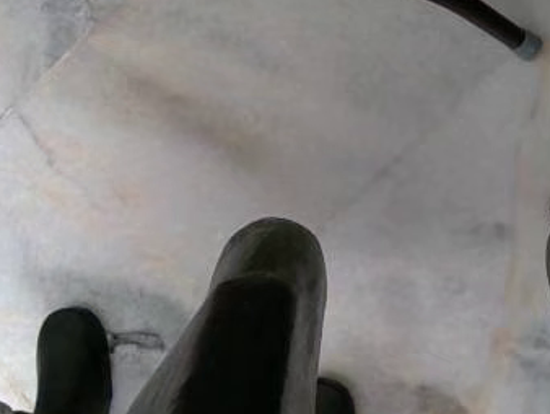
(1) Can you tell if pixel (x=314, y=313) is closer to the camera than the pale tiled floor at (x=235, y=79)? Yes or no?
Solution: Yes
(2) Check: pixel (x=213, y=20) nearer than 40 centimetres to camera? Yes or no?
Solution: No
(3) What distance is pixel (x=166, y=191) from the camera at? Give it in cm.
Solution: It's about 68.7 centimetres away.
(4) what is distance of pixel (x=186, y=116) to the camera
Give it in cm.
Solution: That's 69.0 centimetres.
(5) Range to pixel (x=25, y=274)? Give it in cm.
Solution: Estimated at 70.5 centimetres.
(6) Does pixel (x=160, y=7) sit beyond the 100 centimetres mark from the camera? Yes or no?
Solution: No
